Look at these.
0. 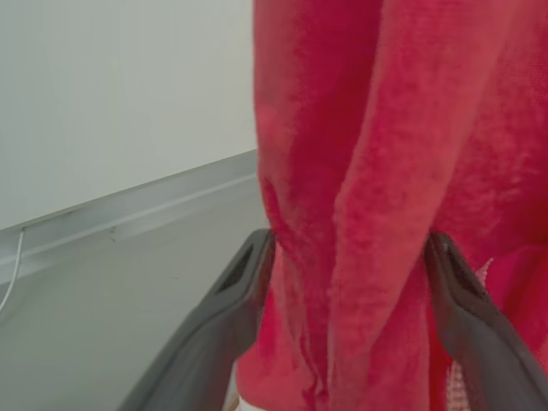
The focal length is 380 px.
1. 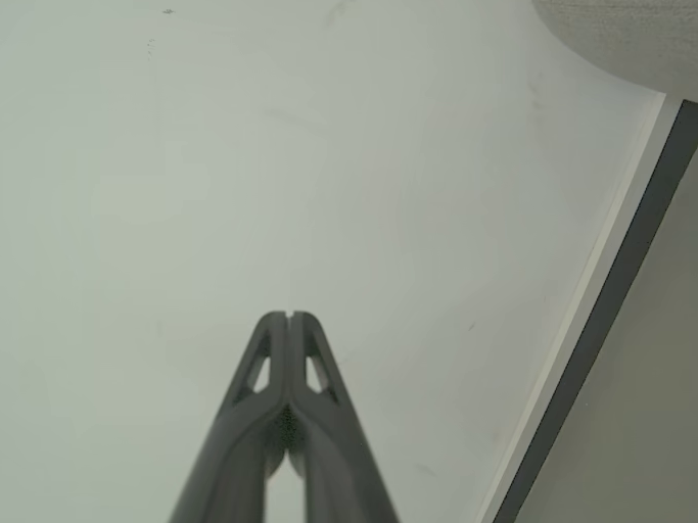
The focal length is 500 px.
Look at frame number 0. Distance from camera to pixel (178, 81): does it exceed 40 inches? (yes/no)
No.
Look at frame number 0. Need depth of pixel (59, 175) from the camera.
26.2 inches.
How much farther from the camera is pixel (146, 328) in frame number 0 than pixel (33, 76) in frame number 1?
4.5 inches.
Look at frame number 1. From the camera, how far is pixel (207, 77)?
20.0 inches.
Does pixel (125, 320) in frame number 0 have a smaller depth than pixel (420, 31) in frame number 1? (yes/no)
No.
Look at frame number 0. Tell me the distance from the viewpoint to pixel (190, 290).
25.0 inches.
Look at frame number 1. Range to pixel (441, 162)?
22.8 inches.
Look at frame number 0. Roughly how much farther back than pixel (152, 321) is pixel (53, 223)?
5.2 inches.
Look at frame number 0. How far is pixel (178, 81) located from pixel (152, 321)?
14.8 inches.
